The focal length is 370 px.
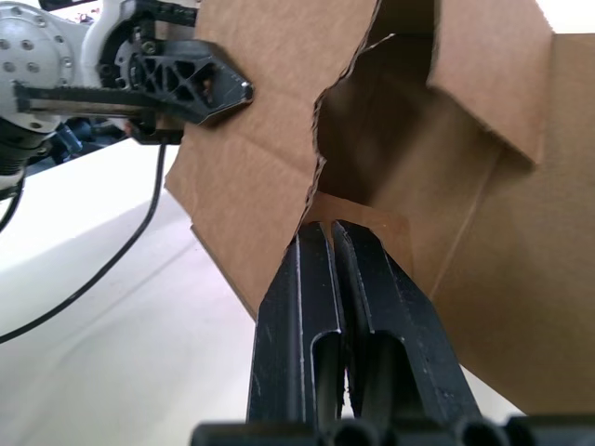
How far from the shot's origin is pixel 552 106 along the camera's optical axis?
0.299ft

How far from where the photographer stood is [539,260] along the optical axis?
0.302 feet

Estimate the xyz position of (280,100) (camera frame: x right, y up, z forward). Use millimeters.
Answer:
(-5, 33, 100)

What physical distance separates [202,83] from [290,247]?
78 millimetres

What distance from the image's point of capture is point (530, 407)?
93 millimetres

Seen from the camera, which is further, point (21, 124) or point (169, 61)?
point (21, 124)

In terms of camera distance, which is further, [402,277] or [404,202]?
[404,202]

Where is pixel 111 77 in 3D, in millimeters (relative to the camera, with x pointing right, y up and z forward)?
(-93, 71, 176)

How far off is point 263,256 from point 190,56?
0.260 ft

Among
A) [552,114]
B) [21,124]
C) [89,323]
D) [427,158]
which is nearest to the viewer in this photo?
[552,114]

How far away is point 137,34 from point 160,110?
35mm

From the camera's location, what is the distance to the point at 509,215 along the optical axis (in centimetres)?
9.9

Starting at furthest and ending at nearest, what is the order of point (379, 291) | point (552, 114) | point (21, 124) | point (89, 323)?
point (89, 323) → point (21, 124) → point (552, 114) → point (379, 291)

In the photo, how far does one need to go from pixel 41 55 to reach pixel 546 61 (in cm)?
23.4

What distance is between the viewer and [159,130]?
0.175 meters

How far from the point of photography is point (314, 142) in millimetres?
89

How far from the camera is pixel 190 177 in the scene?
0.477 feet

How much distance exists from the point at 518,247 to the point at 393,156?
60 mm

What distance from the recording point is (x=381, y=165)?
0.147m

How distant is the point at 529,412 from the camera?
0.306 feet

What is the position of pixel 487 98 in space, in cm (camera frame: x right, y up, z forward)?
(4.3, 2.8, 8.1)

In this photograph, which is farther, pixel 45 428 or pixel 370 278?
pixel 45 428

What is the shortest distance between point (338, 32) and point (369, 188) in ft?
0.258
